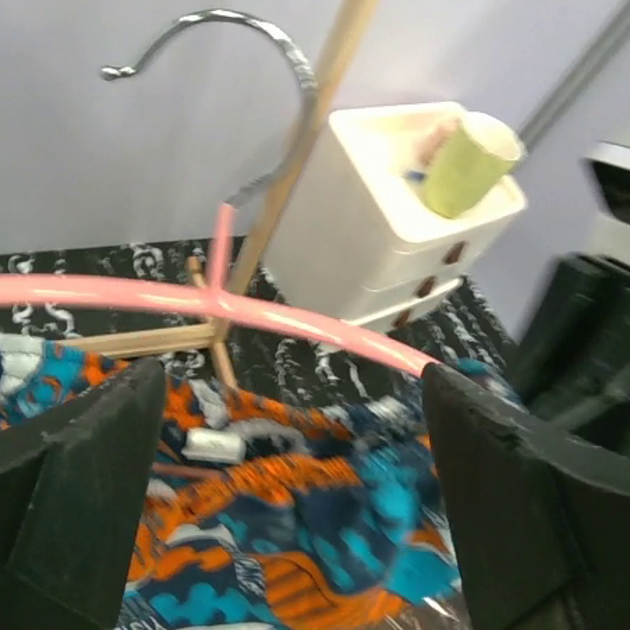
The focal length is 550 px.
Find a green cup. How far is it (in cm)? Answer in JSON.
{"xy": [482, 149], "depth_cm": 60.7}
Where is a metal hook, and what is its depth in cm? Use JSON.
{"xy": [290, 50], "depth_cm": 61.1}
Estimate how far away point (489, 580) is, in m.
0.101
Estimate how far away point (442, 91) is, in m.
0.793
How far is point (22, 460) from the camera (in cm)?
7.7
